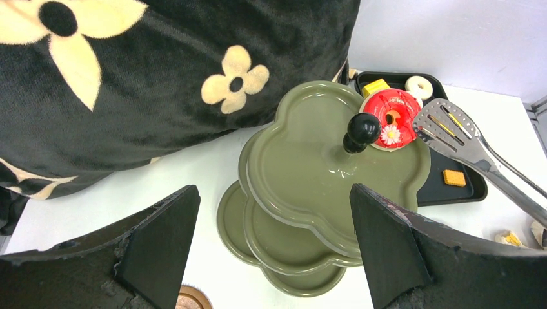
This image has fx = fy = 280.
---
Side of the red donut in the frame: right.
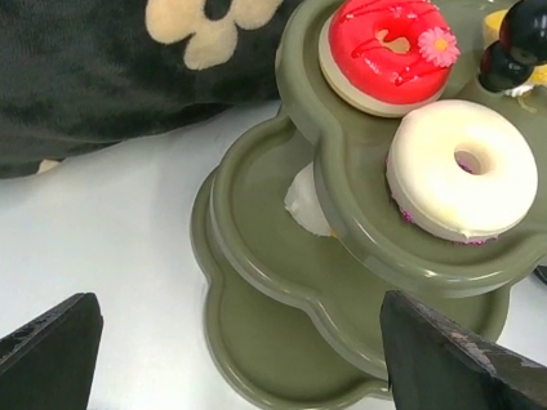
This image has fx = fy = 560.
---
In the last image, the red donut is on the right.
